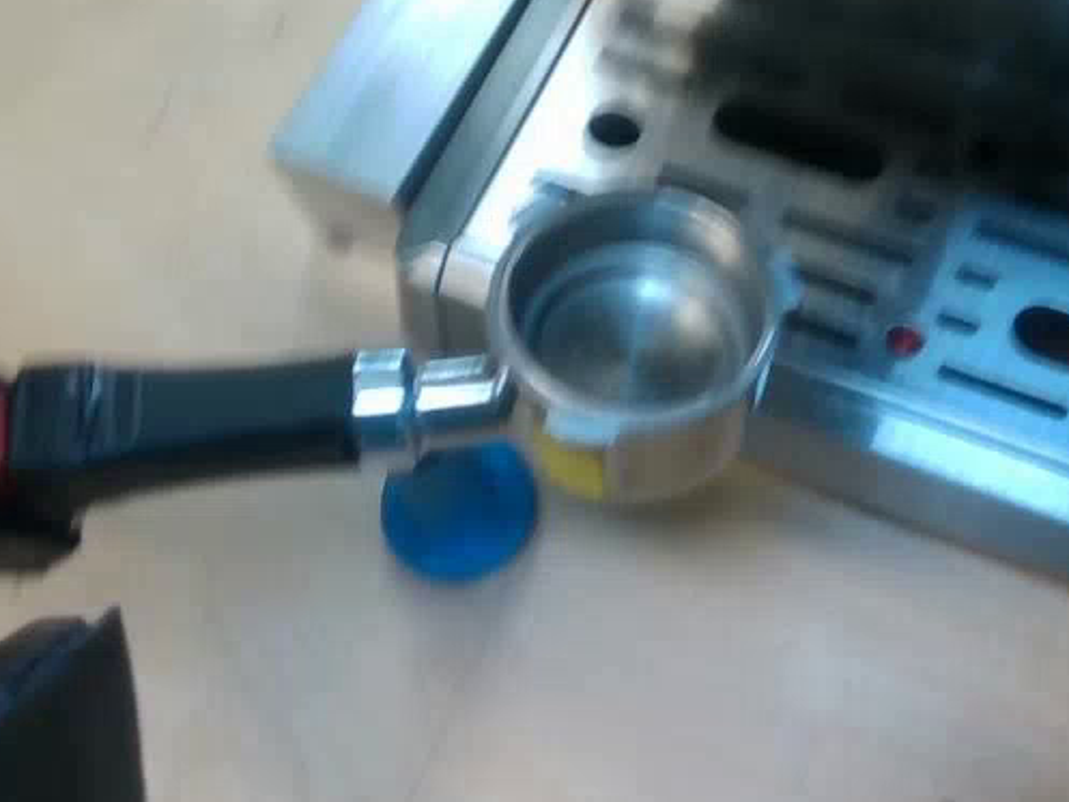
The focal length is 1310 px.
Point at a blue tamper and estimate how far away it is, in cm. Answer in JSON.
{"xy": [459, 510], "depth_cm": 40.1}
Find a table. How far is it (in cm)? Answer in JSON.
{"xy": [820, 691], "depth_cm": 39.6}
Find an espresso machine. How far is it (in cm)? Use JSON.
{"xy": [990, 91], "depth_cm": 41.0}
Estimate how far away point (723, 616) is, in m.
0.408
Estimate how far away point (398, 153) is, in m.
0.432
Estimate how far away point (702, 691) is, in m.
0.399
